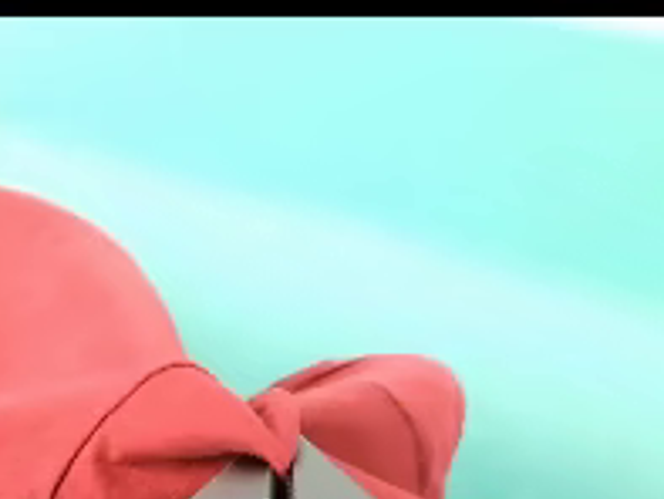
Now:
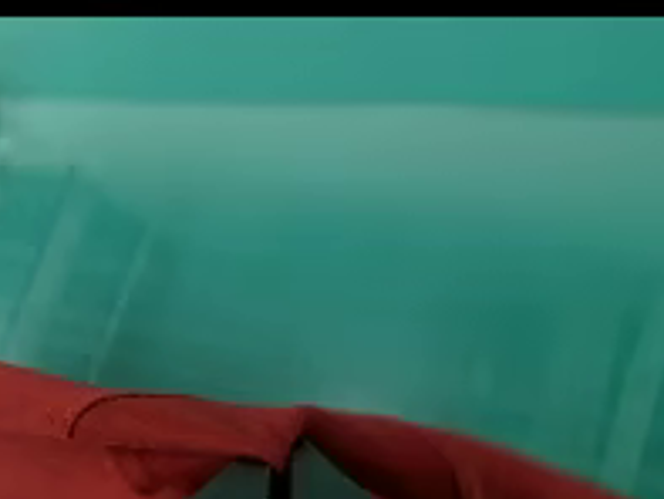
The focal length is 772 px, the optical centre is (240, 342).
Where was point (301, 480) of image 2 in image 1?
on the gripper
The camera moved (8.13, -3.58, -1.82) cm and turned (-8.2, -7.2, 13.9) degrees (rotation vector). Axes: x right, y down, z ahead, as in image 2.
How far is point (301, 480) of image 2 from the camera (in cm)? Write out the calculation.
Match in image 1: it moves with the camera, so can't triangulate
Depth ≈ 14.3 cm
